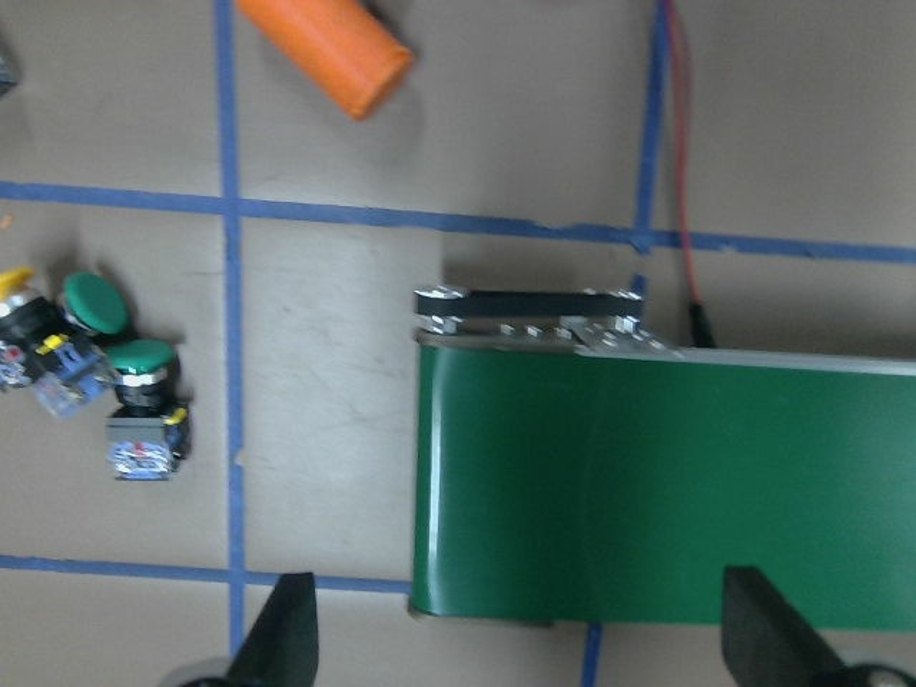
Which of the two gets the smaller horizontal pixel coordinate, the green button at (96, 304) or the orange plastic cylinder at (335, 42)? the green button
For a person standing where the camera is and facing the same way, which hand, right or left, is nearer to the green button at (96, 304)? left
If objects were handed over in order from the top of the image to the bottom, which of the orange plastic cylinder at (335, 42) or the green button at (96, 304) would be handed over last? the green button
